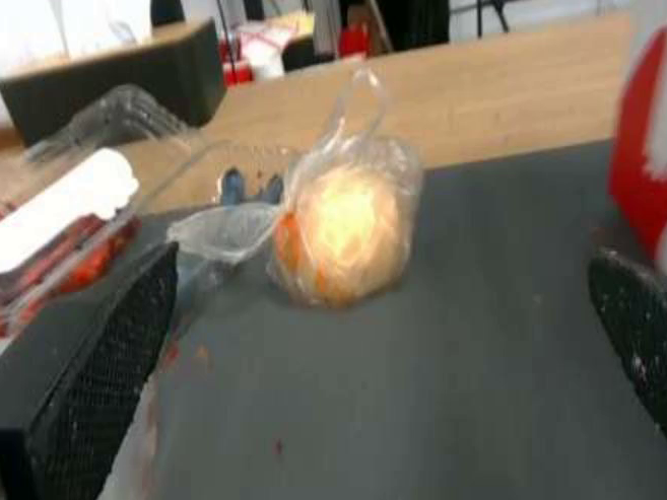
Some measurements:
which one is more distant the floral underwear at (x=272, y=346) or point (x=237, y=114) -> I don't see any floral underwear in this image.
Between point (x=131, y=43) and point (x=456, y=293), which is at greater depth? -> Point (x=131, y=43), I'd say.
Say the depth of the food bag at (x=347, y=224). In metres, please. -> Somewhere near 0.284 m.
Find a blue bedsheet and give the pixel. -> I don't see the blue bedsheet anywhere in the frame.
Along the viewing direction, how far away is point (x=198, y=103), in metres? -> Point (x=198, y=103) sits about 0.554 m away.
